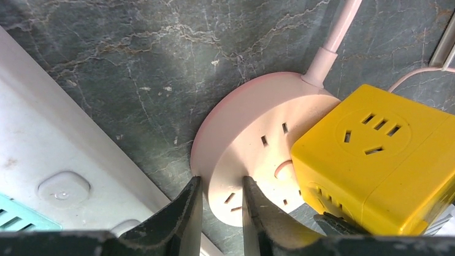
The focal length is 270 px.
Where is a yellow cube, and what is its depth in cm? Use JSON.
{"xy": [386, 158], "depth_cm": 11.3}
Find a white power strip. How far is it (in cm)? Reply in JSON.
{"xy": [41, 156], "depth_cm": 8.9}
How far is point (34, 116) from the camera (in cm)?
8.1
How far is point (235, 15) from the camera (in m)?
0.120
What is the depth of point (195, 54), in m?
0.123
